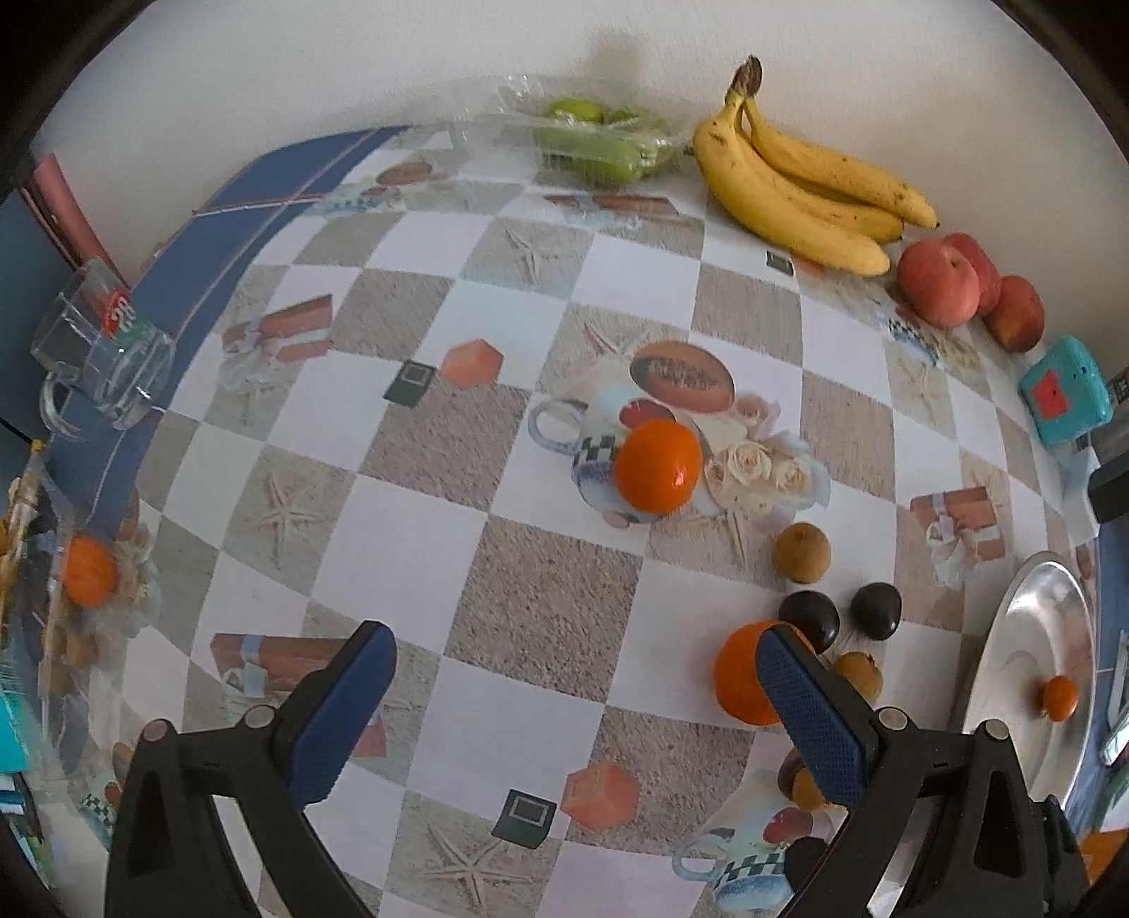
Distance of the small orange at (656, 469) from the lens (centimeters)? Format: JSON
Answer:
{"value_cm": 15.6}
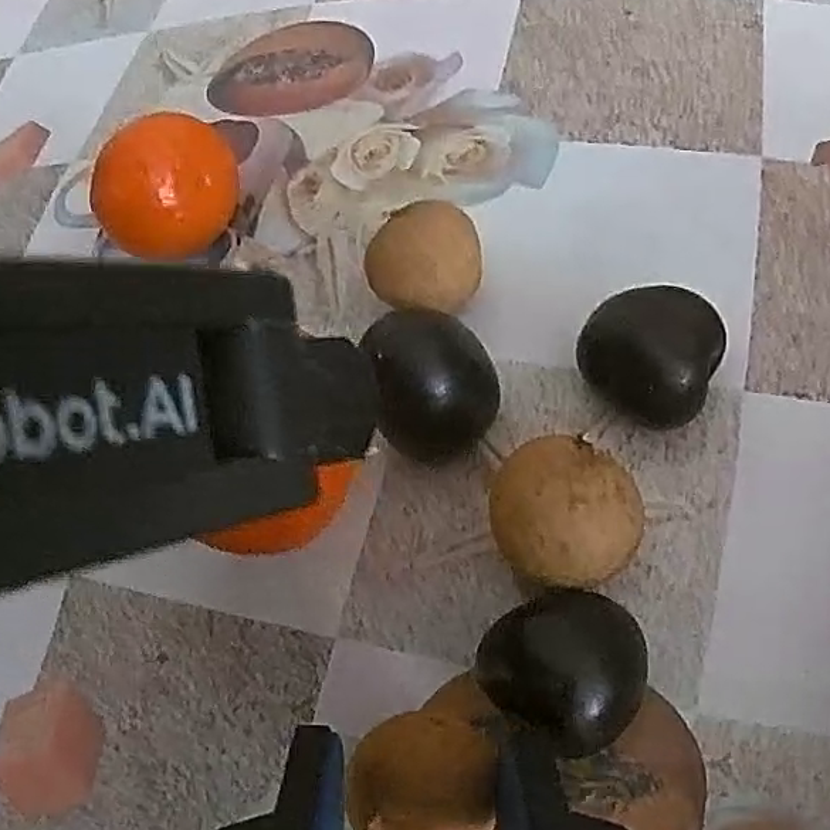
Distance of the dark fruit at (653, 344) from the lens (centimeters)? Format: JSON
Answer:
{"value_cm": 14.4}
